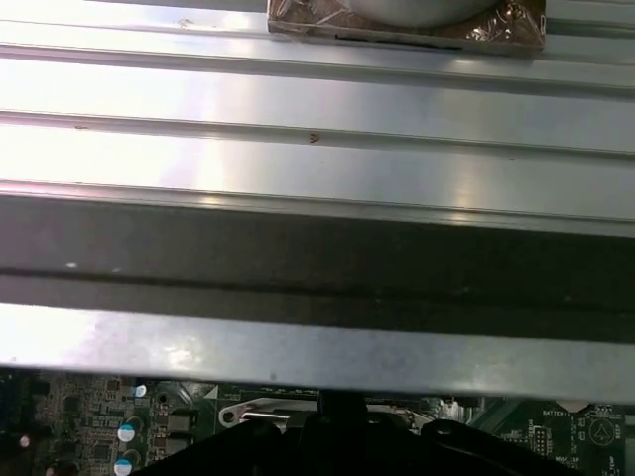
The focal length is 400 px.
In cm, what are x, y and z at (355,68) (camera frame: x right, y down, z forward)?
(2.4, -10.1, 22.8)

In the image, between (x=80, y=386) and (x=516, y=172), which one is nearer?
(x=80, y=386)

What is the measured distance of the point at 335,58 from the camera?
0.229 meters

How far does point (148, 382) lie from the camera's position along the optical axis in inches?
7.27

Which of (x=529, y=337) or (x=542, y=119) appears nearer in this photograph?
(x=529, y=337)

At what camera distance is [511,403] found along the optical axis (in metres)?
0.188

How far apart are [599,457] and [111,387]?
0.771ft

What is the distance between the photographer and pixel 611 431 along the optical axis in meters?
0.187

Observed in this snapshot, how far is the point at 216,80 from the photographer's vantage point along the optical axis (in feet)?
0.744

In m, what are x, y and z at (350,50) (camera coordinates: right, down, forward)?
(0.021, -0.113, 0.230)

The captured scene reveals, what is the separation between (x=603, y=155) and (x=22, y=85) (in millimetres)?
339

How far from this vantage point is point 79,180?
218mm

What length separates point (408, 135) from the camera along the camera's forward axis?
225 millimetres

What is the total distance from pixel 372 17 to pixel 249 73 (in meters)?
0.078

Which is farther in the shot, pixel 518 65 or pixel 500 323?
pixel 518 65

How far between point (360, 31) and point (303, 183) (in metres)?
0.093

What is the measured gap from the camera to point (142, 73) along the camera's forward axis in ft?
0.743
